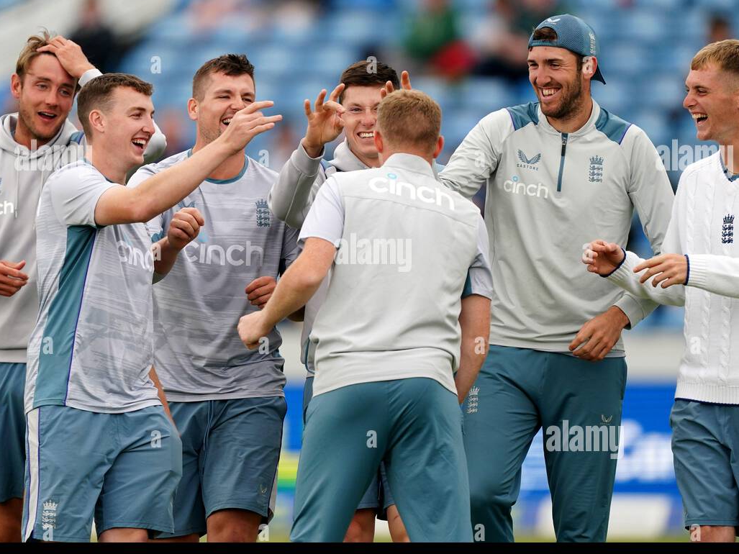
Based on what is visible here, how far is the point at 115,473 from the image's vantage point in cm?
459

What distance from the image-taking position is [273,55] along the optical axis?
12660 millimetres

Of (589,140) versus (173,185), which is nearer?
(173,185)

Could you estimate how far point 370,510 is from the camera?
5719 millimetres

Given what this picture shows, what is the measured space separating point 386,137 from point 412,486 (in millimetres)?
1274

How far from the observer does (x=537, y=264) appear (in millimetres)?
5483

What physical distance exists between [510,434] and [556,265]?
0.78 m

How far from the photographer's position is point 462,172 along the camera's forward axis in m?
5.47

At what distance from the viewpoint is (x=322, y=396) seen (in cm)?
433

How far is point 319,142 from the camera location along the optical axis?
522cm

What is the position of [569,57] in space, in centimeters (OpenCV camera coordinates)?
(90, -99, 552)

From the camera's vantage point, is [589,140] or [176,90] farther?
[176,90]

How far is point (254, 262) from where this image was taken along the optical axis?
556 centimetres

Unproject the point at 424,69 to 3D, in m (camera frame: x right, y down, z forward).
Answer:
(0.56, -2.09, 12.42)

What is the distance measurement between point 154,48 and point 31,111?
708 centimetres

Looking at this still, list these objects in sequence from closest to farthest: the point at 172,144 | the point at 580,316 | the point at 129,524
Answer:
the point at 129,524, the point at 580,316, the point at 172,144

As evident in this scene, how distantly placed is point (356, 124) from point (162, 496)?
6.79ft

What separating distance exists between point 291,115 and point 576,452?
7.14 m

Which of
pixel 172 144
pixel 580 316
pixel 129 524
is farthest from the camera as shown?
pixel 172 144

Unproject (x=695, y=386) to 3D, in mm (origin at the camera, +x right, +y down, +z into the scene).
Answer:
(1292, 435, 4869)

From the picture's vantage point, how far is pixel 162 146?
5.92m

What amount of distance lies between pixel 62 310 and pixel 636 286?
2.33 m

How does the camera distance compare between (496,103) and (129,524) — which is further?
(496,103)
